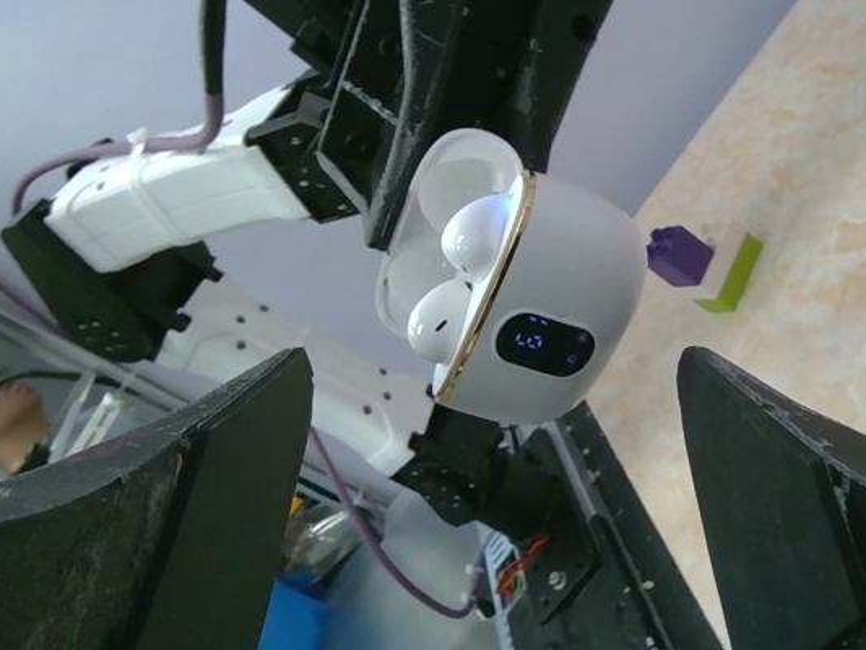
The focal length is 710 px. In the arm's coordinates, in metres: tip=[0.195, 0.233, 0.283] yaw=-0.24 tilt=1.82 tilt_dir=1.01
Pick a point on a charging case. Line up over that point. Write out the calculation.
Charging case: pixel (515, 260)
Where the gripper would land: (495, 361)
Gap right in the image ≈ 0.026 m
Gap up in the image ≈ -0.012 m (measured parallel to the ground, though from here the point appears above the landing spot)
Image right, in the arm's axes = (cos(yaw), sin(yaw)) = (cos(-0.24), sin(-0.24)) = (0.971, -0.238)
Image up, in the arm's axes = (-sin(yaw), cos(yaw)) = (0.238, 0.971)
Move = gap right · image right + gap up · image up = 0.026 · (0.971, -0.238) + (-0.012) · (0.238, 0.971) = (0.022, -0.018) m
Target = tip + move = (0.195, 0.233) + (0.022, -0.018) = (0.217, 0.215) m
Distance to move = √(0.022² + (-0.018)²) = 0.028 m
Lined up to begin with (within 0.02 m)? 0.028 ≥ 0.02, so no
